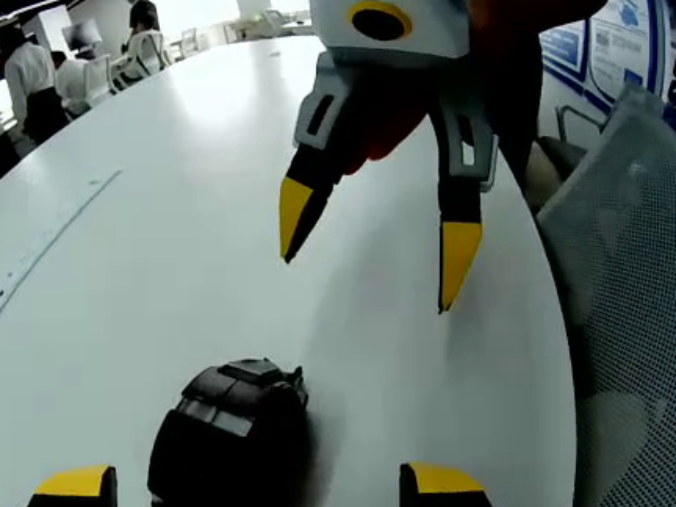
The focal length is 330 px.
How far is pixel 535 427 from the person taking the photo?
170mm

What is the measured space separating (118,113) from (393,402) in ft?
3.29

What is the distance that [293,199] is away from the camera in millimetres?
199

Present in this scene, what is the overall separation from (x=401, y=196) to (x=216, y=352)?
0.776ft

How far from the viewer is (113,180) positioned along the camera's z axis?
0.42 metres

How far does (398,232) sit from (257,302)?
141 millimetres

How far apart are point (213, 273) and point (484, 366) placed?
22.6cm

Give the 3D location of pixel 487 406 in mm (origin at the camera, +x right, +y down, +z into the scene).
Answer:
(102, 92, 184)

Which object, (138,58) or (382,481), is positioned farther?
(138,58)

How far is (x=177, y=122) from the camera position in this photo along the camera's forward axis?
22.72 inches

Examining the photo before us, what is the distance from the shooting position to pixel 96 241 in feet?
1.03

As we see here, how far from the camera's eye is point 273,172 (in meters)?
0.38

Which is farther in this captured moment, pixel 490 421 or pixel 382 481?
pixel 490 421

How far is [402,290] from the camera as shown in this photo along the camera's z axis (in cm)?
25.2

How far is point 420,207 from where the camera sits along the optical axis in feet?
1.08

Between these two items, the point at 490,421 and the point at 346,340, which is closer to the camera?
the point at 490,421

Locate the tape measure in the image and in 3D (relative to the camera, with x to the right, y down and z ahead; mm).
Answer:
(232, 451), at (-38, 74, 104)

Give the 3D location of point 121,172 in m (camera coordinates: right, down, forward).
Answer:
(-0.335, -0.144, 0.439)
